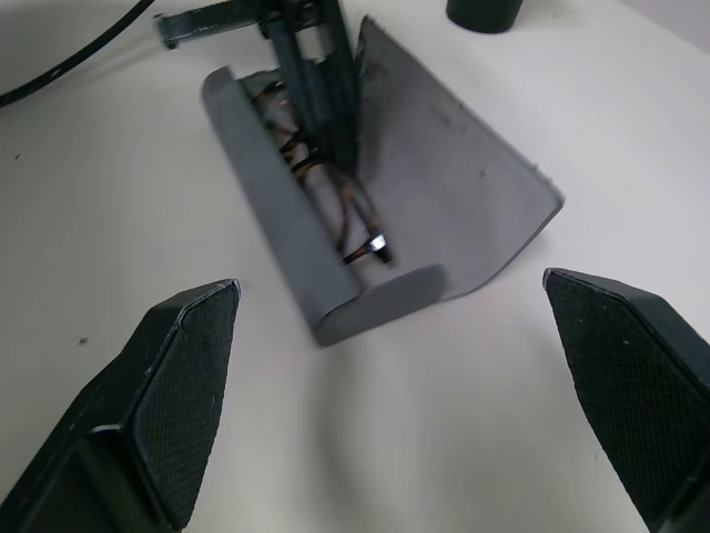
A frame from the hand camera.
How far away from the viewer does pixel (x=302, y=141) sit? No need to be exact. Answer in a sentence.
From the lens, pixel (x=302, y=141) is about 21 cm away.
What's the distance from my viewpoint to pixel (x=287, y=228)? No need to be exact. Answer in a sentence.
Pixel (x=287, y=228) has a depth from the camera of 18 cm.
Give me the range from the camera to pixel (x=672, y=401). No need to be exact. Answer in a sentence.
From the viewpoint of this photo, pixel (x=672, y=401) is 6 cm away.
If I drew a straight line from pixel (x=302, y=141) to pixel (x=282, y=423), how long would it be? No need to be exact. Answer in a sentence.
Taking depth into account, pixel (x=302, y=141) and pixel (x=282, y=423) are 13 cm apart.
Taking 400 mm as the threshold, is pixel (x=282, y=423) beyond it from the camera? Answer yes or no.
No.
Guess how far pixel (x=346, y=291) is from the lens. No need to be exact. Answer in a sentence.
The camera sees pixel (x=346, y=291) at a depth of 16 cm.
